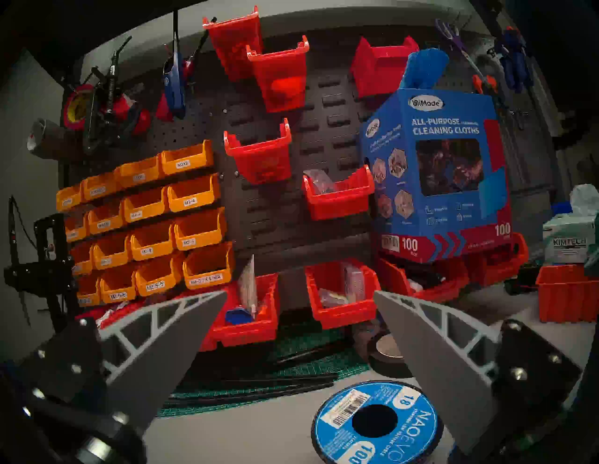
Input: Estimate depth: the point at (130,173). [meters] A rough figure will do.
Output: 0.43 meters
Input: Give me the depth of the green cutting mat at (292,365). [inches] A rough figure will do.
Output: 15 inches
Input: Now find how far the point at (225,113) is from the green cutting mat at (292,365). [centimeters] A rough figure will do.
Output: 55 centimeters
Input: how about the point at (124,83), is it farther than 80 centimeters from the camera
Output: no
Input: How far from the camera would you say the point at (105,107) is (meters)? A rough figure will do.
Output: 0.36 meters
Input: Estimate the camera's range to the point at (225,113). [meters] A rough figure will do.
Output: 0.50 meters
